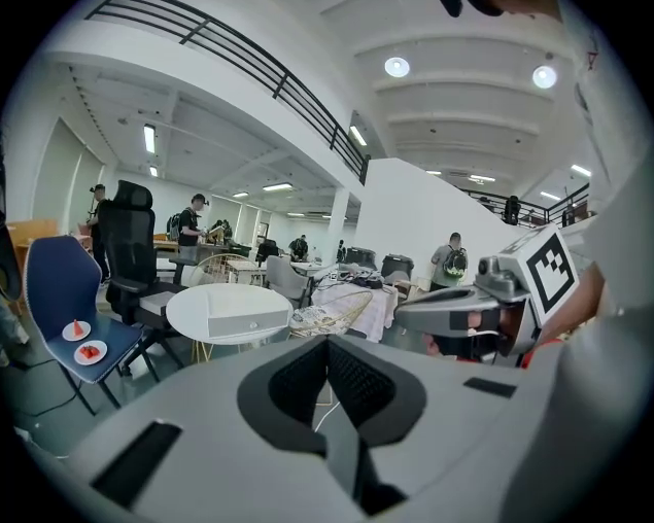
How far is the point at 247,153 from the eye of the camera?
2707 mm

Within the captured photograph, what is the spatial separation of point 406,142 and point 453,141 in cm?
192.1

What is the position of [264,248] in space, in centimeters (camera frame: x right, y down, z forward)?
(-158.6, -32.5, 377.0)

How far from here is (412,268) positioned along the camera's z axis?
2.767 metres

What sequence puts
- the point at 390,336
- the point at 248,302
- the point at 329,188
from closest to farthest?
1. the point at 248,302
2. the point at 390,336
3. the point at 329,188

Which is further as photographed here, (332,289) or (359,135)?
(359,135)

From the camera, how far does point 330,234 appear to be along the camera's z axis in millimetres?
3420

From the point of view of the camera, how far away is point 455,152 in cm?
451.3

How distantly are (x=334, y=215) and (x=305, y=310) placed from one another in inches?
106.20

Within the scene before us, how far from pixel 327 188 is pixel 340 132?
4.949 ft

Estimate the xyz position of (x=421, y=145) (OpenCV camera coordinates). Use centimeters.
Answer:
(393.2, -483.1, 499.7)

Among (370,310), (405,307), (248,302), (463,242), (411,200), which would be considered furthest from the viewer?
(411,200)

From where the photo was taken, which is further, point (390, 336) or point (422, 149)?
point (422, 149)

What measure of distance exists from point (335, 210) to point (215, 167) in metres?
3.526

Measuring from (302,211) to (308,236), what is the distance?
0.959 metres

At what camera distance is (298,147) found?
6.668 feet

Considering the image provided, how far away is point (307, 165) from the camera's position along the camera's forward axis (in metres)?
3.086

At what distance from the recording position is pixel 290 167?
3.282 metres

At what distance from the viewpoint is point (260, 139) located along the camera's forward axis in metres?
2.204

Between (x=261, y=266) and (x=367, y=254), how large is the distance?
212.2 centimetres

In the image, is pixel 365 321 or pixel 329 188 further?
pixel 329 188

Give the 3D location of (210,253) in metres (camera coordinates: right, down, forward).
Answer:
(-2.859, -0.190, 3.318)

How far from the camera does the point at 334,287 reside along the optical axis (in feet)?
4.632
